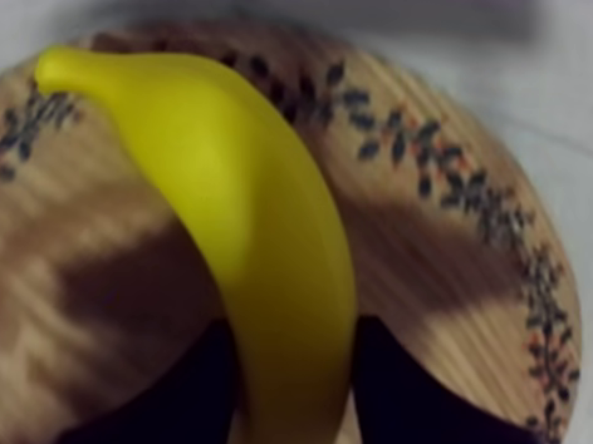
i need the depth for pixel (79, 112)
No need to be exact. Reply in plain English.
Along the camera's viewing axis, pixel (79, 112) is 0.14 metres out.
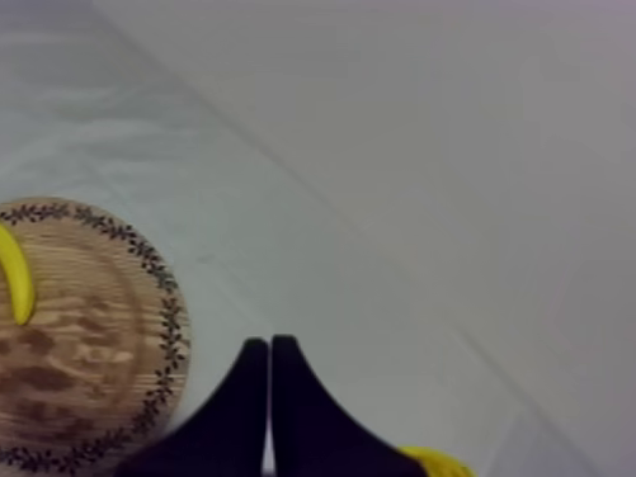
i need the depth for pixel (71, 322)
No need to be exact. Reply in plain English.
Along the camera's viewing axis, pixel (71, 322) is 0.44 metres out.
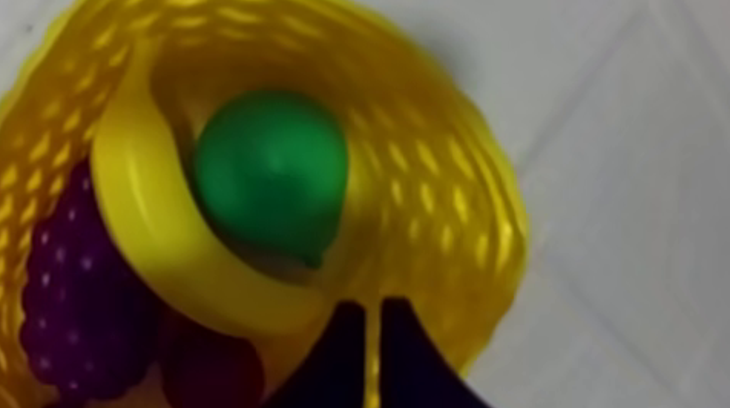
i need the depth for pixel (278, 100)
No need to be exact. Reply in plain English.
Along the camera's viewing axis, pixel (278, 100) is 0.22 metres out.
